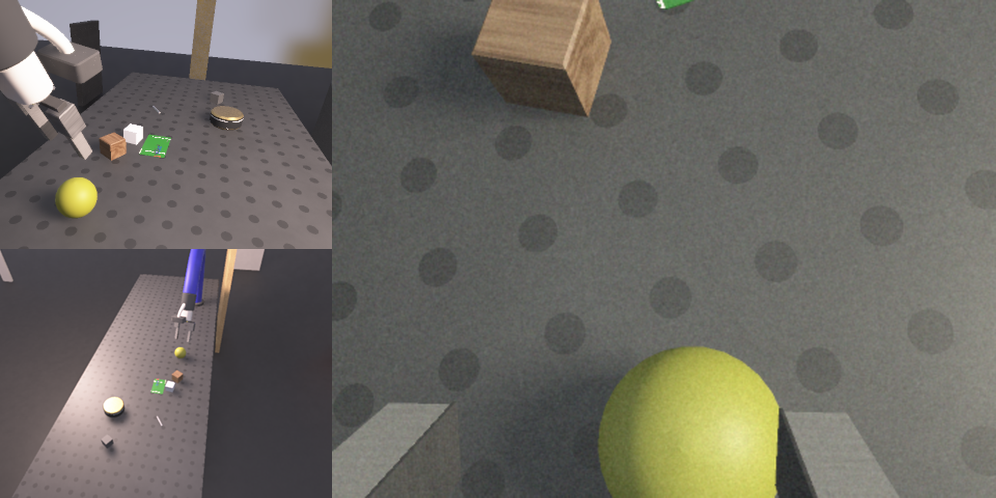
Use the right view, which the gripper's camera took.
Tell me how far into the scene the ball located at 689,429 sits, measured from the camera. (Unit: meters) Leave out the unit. 0.147
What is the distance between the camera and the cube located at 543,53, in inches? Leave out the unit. 8.1
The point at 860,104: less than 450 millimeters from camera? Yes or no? yes
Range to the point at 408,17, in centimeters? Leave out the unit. 26.3
